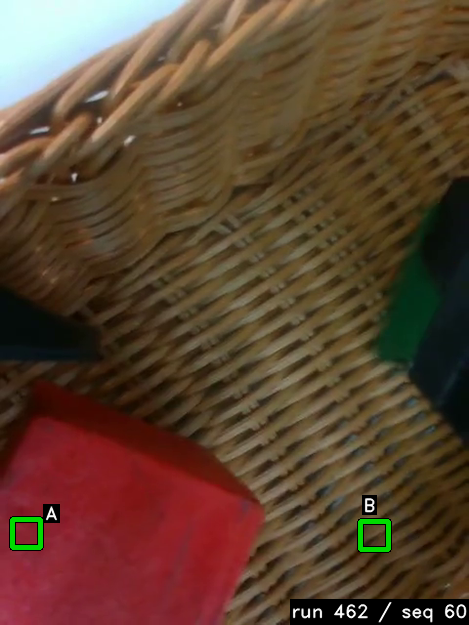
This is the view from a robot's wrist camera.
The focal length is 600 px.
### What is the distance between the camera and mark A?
4.2 inches

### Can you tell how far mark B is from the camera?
7.1 inches

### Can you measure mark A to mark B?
4.4 inches

